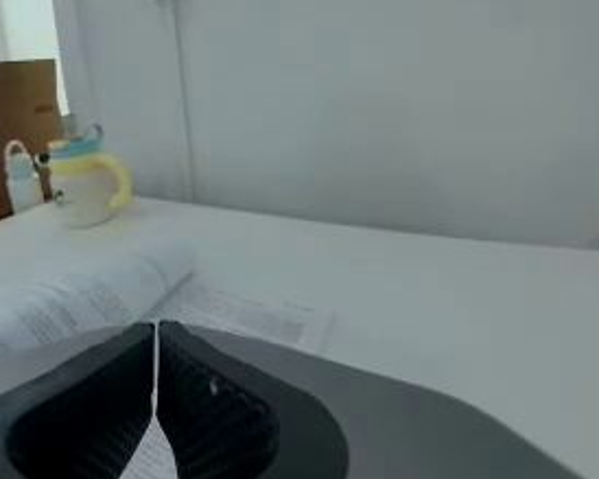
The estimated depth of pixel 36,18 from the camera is 91.2 centimeters.
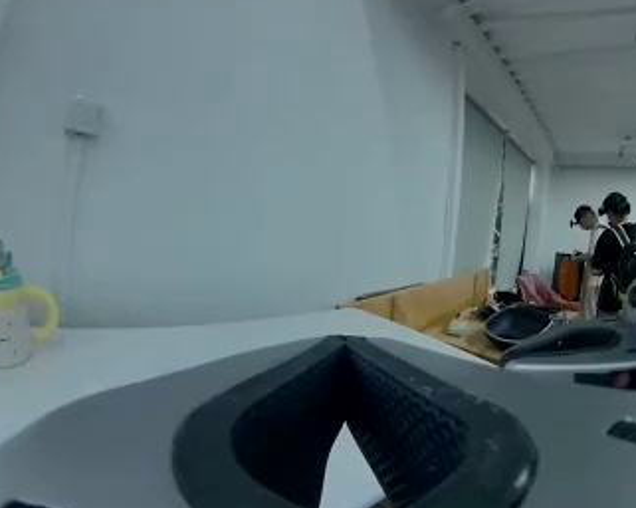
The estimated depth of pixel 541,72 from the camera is 210.5 centimeters.
